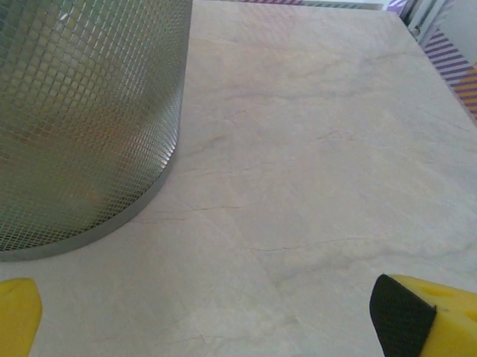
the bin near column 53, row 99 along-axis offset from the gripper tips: 0.049m.
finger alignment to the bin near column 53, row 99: Left by 0.054m / up by 0.042m.
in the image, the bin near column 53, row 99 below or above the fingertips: Above.
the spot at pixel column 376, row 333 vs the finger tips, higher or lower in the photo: Lower.
